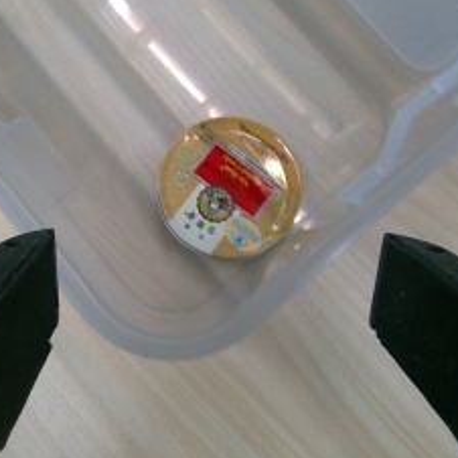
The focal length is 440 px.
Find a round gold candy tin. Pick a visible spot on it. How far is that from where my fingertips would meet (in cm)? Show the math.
Where the fingertips would meet: at (206, 256), depth ≈ 11.2 cm
Round gold candy tin: at (230, 177), depth ≈ 21.4 cm
Forward = object depth - fingertip depth = 21.4 - 11.2 = 10.2 cm
Right of the fingertips ≈ 2.0 cm
Down from the fingertips ≈ -3.1 cm
Straight-line distance = √(forward² + right² + down²) = √(10.2² + 2.0² + (-3.1)²) = 10.8 cm
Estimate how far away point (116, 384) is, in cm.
22.4
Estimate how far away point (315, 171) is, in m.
0.243
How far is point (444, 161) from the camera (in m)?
0.247
